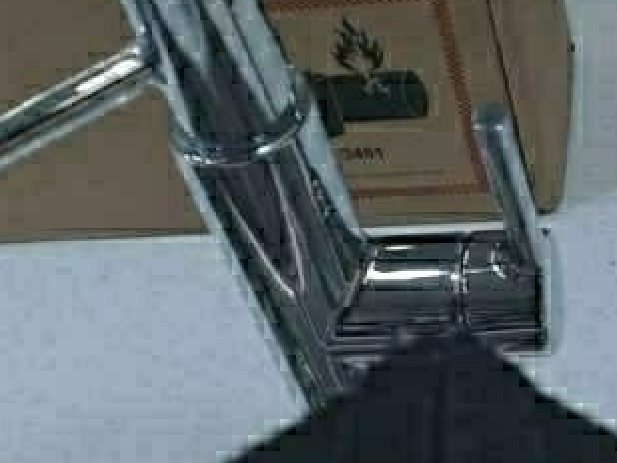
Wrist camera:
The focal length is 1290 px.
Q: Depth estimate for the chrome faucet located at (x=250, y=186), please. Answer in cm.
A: In camera coordinates, the chrome faucet located at (x=250, y=186) has a depth of 32.9 cm.
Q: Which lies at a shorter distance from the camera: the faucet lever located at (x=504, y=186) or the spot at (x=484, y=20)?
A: Between the faucet lever located at (x=504, y=186) and the spot at (x=484, y=20), the one that comes first in depth is the faucet lever located at (x=504, y=186).
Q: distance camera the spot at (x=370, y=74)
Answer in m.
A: The z-distance from the camera to the spot at (x=370, y=74) is 0.591 m.
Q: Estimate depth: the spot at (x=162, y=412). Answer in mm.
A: The z-distance from the camera to the spot at (x=162, y=412) is 607 mm.
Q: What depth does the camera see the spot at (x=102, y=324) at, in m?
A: Relative to the camera, the spot at (x=102, y=324) sits at a depth of 0.660 m.
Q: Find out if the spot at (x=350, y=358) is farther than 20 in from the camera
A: No
